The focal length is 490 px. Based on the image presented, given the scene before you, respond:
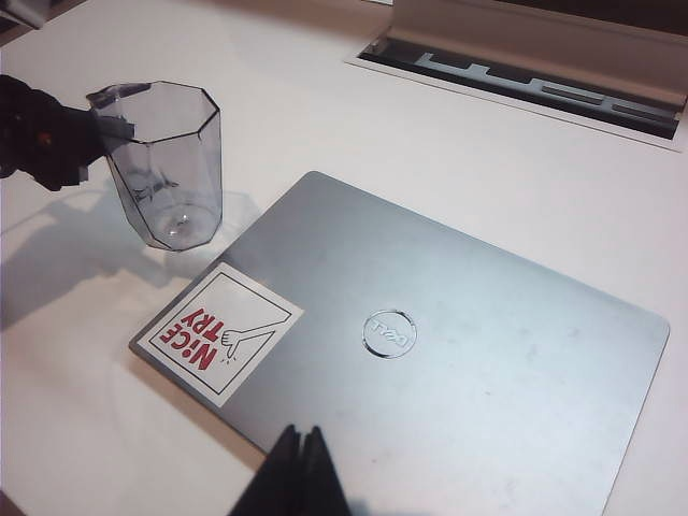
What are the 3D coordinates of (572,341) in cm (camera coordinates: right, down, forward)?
(15.4, 5.9, 34.1)

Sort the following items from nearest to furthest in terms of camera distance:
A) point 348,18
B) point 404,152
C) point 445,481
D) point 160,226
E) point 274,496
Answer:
point 274,496, point 445,481, point 160,226, point 404,152, point 348,18

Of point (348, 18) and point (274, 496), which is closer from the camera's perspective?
point (274, 496)

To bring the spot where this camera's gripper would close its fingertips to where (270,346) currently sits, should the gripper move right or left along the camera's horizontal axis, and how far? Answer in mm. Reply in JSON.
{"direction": "left", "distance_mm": 50}

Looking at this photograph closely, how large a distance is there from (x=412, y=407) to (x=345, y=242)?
15.1 cm

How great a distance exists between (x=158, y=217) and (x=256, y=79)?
0.327 metres

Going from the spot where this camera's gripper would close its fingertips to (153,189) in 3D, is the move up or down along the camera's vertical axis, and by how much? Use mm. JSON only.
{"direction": "up", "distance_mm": 84}

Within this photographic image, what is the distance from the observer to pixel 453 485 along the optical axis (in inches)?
11.42

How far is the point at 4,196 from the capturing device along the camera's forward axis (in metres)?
0.525

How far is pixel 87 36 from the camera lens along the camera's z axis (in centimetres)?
74.2

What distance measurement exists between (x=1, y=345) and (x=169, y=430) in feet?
0.583

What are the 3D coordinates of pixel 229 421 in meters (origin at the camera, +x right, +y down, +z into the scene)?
(-0.080, 0.110, 0.327)

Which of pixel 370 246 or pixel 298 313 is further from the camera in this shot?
pixel 370 246

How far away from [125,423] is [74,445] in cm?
3.6

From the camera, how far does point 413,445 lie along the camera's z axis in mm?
306

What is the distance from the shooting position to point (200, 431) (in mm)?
344

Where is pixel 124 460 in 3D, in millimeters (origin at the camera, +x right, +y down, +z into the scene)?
(-154, 140, 336)

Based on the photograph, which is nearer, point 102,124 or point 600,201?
point 102,124

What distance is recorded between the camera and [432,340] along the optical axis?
350 mm

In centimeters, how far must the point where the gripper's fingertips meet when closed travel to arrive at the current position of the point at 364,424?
23.3

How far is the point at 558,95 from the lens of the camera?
549mm

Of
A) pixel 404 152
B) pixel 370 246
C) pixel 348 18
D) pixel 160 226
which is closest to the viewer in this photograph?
pixel 160 226

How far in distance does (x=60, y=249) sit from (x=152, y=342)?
174 mm

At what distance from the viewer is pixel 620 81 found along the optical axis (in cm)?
55.4

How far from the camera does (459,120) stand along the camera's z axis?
535 mm

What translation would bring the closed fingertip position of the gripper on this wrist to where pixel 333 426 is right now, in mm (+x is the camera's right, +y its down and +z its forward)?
(-2, 73, 222)

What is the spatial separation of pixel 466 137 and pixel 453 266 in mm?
189
